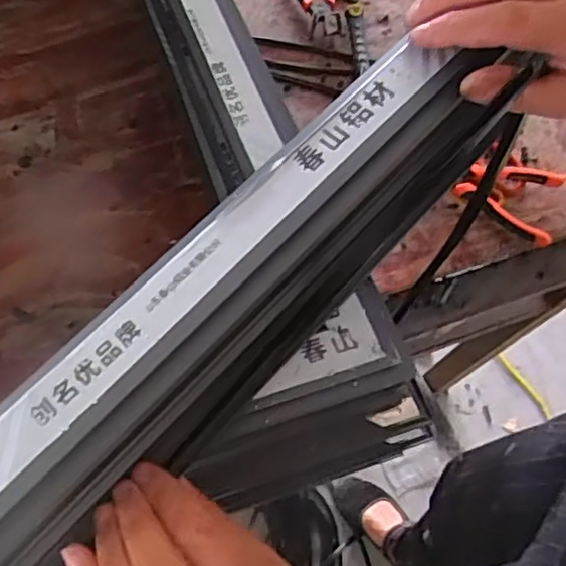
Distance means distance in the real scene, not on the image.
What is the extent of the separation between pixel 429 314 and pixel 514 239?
13.1 centimetres

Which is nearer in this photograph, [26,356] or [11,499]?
[11,499]

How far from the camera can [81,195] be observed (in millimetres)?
736

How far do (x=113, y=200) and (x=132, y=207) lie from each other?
25 millimetres

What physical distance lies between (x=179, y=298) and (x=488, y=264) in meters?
0.564

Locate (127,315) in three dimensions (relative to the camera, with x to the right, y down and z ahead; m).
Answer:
(-0.073, 0.015, 0.283)

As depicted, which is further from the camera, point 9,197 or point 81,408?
point 9,197

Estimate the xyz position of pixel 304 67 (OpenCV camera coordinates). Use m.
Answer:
(0.026, -0.295, 0.855)

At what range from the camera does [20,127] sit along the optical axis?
77.3 centimetres

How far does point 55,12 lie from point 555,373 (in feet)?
4.193

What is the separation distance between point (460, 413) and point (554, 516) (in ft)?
3.164

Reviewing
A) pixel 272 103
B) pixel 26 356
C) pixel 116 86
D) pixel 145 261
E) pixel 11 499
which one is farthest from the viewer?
pixel 116 86

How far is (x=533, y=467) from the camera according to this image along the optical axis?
653 mm

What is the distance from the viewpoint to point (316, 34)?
0.872 metres

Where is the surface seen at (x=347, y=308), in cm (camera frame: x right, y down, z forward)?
(3.5, 1.4, 38.1)

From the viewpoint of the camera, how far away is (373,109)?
342mm

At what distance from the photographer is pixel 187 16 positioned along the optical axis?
0.463 m

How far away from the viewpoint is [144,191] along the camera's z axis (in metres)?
0.753

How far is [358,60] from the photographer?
2.861 feet

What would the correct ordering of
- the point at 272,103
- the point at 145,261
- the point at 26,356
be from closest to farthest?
the point at 272,103, the point at 26,356, the point at 145,261

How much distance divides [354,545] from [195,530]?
3.647 feet

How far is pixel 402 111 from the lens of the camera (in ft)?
1.137

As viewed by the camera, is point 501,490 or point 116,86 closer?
point 501,490
